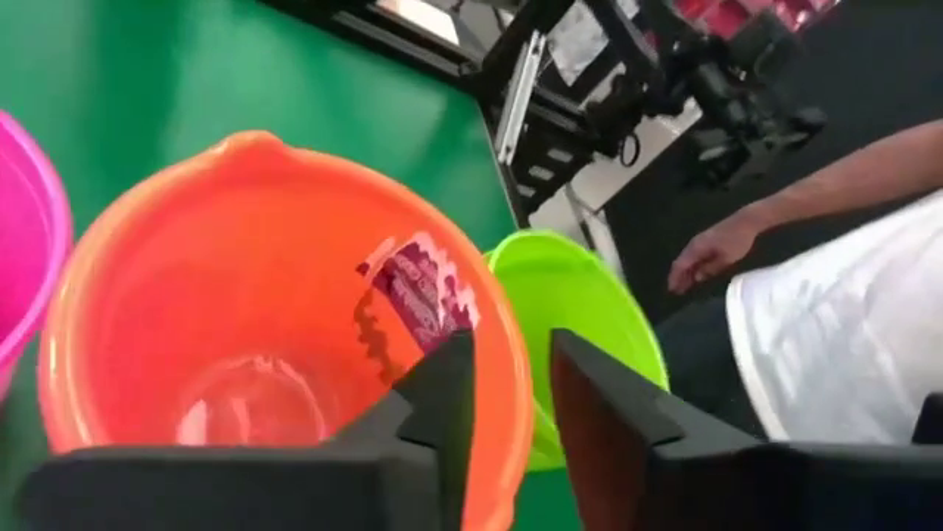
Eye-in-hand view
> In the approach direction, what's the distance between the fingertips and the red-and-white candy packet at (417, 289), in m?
Around 0.133 meters to go.
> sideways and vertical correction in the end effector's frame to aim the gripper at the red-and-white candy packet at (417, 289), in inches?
Go 1.6 inches to the left and 1.5 inches down.
